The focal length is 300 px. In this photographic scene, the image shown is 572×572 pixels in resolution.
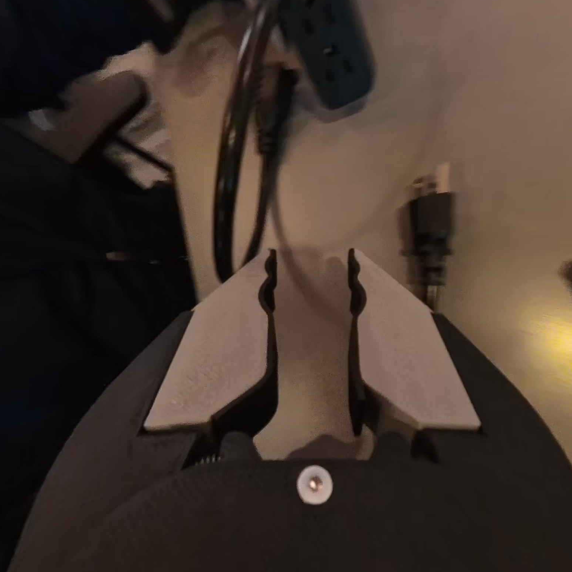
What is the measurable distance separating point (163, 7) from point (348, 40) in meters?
0.21

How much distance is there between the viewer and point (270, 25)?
0.11 m

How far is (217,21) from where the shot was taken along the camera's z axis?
0.949 ft

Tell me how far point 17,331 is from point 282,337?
0.21m

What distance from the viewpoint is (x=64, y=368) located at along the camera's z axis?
27.9 cm

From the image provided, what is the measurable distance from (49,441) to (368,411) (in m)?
0.30

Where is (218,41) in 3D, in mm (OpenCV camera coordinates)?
(-61, -232, 286)

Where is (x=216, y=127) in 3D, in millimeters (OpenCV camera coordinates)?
(-61, -146, 278)

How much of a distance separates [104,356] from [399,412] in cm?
31.3

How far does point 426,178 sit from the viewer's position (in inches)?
7.56

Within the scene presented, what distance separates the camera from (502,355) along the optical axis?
169 mm

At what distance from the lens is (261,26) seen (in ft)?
0.36

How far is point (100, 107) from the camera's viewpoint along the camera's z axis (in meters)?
0.45

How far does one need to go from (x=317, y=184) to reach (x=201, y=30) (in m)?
0.21

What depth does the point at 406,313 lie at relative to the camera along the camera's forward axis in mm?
90

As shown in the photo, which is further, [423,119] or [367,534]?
[423,119]

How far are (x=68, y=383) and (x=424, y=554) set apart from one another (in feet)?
1.04

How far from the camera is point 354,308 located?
115 millimetres

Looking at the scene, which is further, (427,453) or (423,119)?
(423,119)

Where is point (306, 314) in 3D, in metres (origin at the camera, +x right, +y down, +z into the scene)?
(0.018, 0.022, 0.226)
